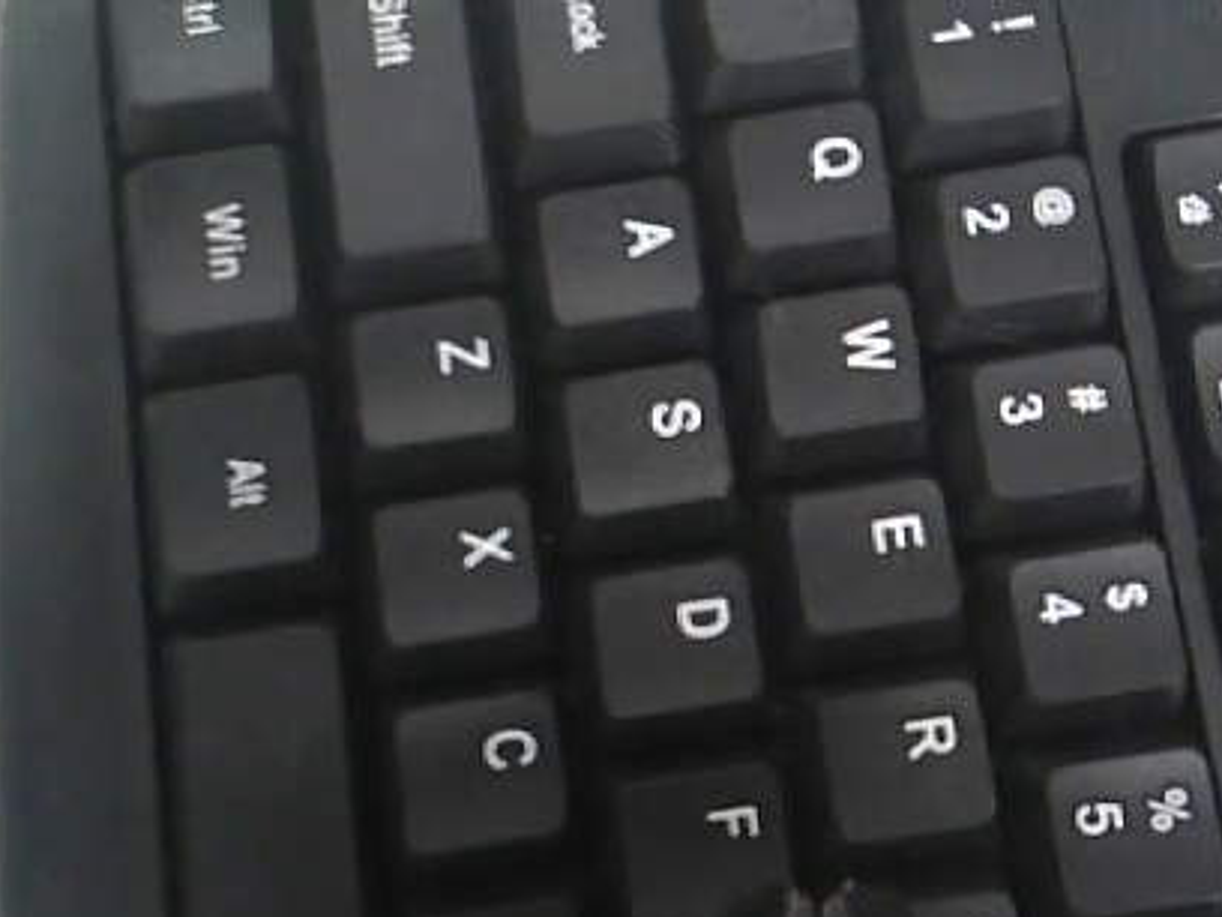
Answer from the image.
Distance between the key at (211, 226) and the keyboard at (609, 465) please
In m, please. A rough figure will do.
~0.05 m.

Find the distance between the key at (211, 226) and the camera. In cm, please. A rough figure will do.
~14 cm.

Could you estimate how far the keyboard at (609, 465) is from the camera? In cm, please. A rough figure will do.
~14 cm.

